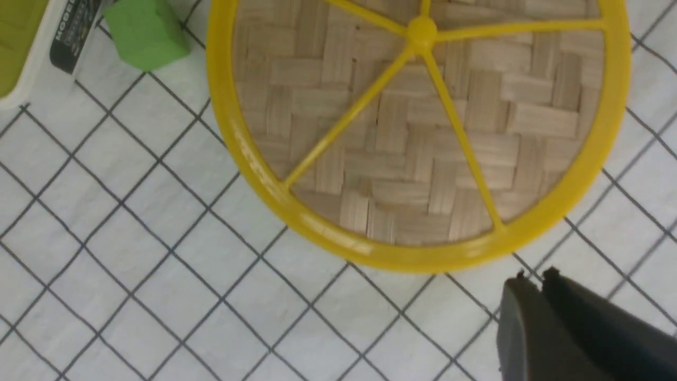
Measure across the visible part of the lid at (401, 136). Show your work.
Physical span ≈ 20.9 cm
Opposite edges: (223, 136), (615, 136)
Span in the image = 615 - 223 = 392 px
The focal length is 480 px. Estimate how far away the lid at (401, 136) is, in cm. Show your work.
Distance from the camera = focal length * physical span / span in the image = 480 * 20.9 / 392 = 25.6 cm
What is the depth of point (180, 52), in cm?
32.6
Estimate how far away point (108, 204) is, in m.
0.340
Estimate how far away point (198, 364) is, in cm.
34.1
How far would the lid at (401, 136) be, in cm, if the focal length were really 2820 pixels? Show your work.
Distance from the camera = focal length * physical span / span in the image = 2820 * 20.9 / 392 = 150.4 cm
